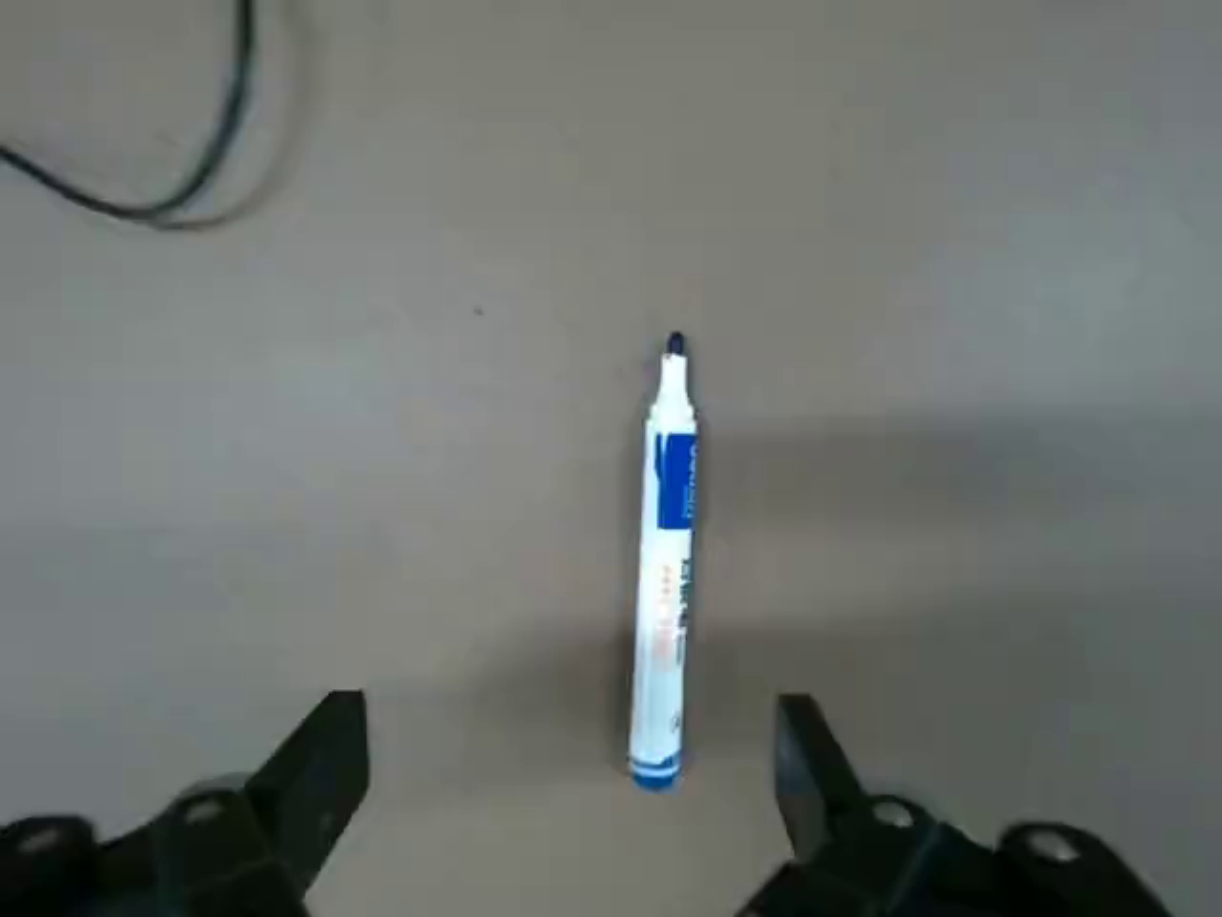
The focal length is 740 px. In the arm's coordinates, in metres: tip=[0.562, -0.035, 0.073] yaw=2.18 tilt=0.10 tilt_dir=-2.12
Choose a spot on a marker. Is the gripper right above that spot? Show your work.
Marker: pixel (661, 575)
Going straight down, the gripper lands at: (601, 623)
Error right in the image ~ 0.019 m
Error up in the image ~ 0.017 m
Image right, in the arm's axes = (cos(yaw), sin(yaw)) = (cos(2.18), sin(2.18)) = (-0.572, 0.820)
Image up, in the arm's axes = (-sin(yaw), cos(yaw)) = (-0.820, -0.572)
Move = error right * image right + error up * image up = 0.019 * (-0.572, 0.820) + 0.017 * (-0.820, -0.572) = (-0.025, 0.006) m
Target = tip + move = (0.562, -0.035) + (-0.025, 0.006) = (0.537, -0.029) m
Length of the move = sqrt((-0.025)**2 + 0.006**2) = 0.026 m
Lined up (within 0.02 m)? 0.026 >= 0.02, so no
